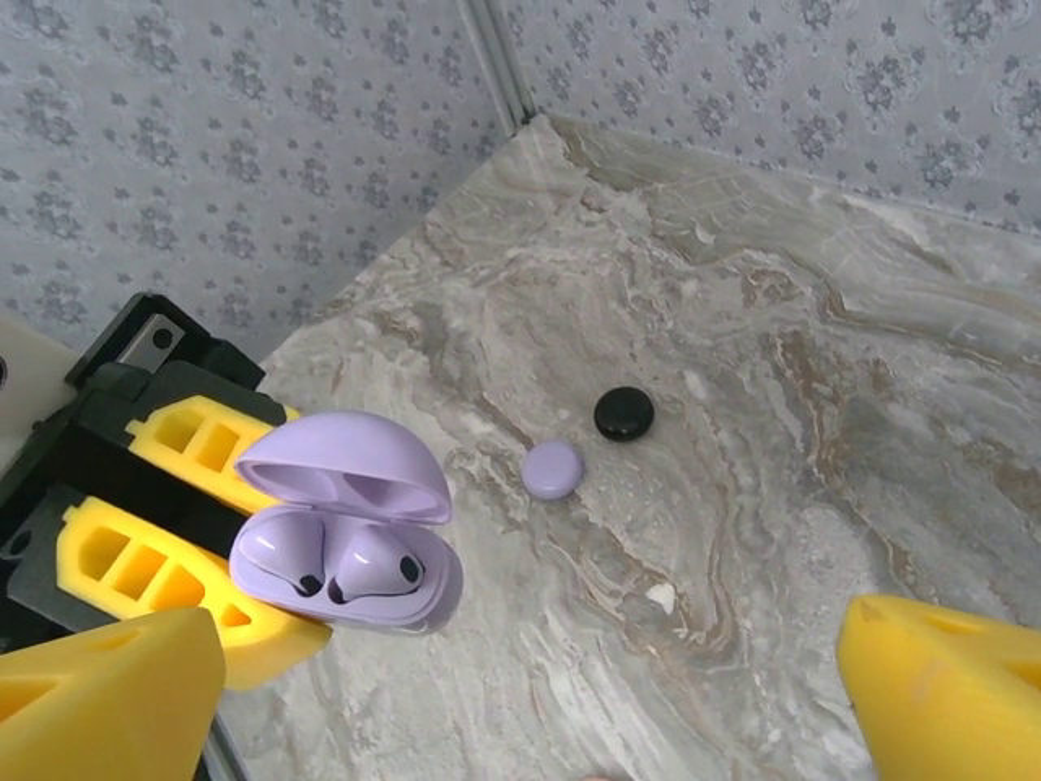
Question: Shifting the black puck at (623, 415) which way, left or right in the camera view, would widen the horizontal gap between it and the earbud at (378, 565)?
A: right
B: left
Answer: A: right

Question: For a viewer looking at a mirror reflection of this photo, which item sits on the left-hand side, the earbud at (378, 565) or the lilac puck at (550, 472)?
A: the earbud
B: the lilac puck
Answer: B: the lilac puck

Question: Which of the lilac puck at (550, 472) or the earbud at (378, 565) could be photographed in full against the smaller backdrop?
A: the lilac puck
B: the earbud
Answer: B: the earbud

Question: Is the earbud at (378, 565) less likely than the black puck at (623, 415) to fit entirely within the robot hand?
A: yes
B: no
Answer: B: no

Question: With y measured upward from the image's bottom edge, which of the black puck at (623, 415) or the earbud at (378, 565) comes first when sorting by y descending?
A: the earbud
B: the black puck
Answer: B: the black puck

